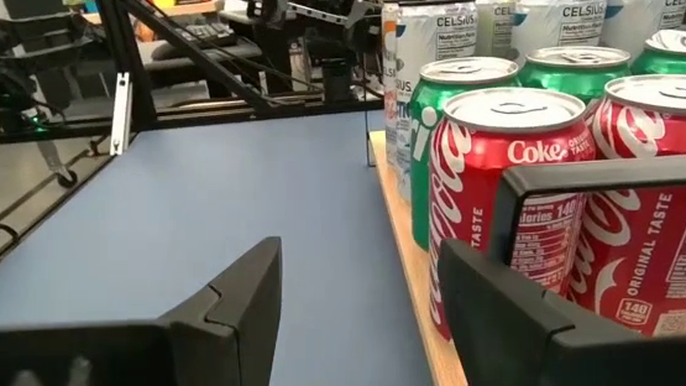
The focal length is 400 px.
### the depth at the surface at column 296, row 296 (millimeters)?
289 mm

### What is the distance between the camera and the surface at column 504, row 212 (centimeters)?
9 cm

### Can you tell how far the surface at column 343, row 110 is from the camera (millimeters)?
720 mm

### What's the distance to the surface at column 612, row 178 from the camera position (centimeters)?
9 cm

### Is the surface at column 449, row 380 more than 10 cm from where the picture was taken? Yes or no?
Yes

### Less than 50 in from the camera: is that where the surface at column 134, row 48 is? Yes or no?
Yes

